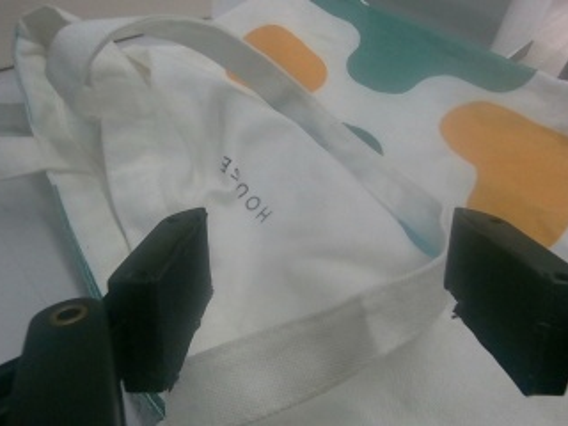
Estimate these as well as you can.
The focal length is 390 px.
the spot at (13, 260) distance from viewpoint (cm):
21.3
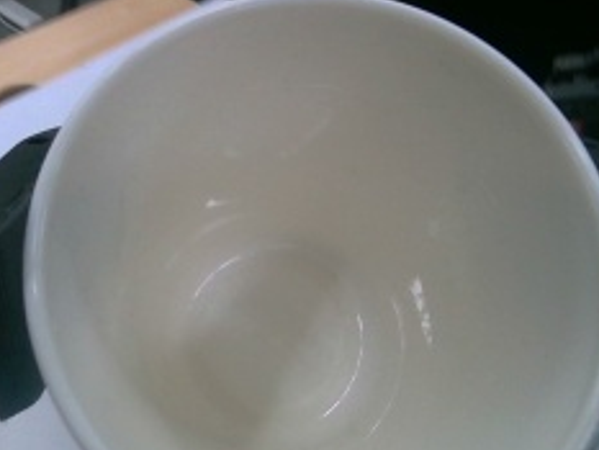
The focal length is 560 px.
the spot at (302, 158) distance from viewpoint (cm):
11.7
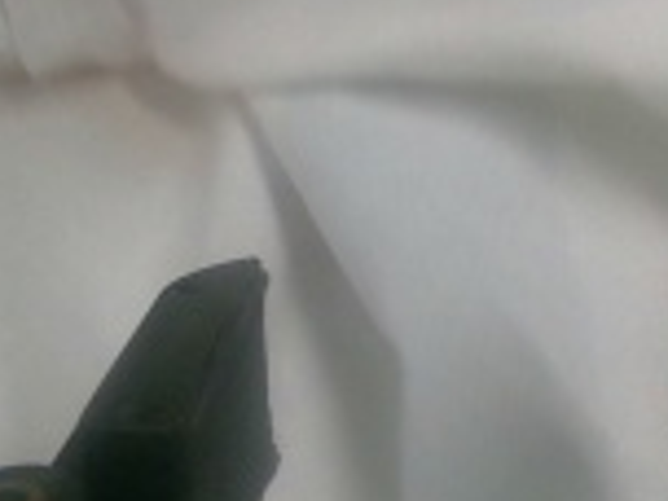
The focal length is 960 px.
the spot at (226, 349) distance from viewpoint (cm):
8.4
